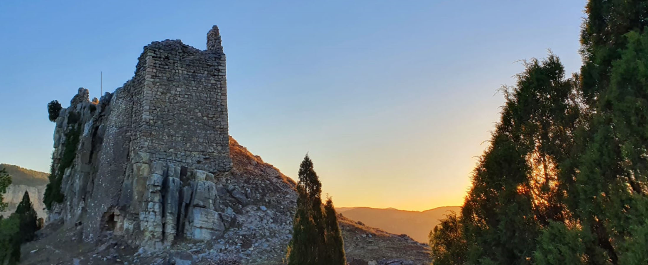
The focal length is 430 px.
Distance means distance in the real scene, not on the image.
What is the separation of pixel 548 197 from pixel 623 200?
1.36m

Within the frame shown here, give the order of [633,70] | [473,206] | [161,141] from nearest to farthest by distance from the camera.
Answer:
[633,70] → [473,206] → [161,141]

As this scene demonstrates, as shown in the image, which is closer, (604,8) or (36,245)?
(604,8)

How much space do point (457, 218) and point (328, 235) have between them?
389 centimetres

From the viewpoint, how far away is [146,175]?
17.2 m

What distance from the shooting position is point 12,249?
16047mm

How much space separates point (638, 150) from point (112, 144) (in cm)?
2009

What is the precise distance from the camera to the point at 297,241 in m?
10.9

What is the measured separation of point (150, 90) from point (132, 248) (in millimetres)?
6470

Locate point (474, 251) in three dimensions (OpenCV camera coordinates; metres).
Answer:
(2.49, 1.98, 7.19)

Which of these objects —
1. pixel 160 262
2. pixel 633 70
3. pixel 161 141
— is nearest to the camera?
pixel 633 70

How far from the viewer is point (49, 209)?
80.3 ft

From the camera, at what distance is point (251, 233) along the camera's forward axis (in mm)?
16219

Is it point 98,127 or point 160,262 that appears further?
point 98,127

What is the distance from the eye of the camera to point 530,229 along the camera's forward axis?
6.54 m

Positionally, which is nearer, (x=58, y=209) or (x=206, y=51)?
(x=206, y=51)

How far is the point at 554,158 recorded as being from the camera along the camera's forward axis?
21.5 ft

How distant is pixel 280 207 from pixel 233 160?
3.77 m

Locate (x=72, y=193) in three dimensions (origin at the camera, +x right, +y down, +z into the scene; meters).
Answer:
(-12.96, 3.14, 22.34)

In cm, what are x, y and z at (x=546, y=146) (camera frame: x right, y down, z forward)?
(343, 21, 669)

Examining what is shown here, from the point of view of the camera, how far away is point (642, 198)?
4770 mm

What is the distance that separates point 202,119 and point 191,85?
161 centimetres

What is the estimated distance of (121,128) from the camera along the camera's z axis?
772 inches
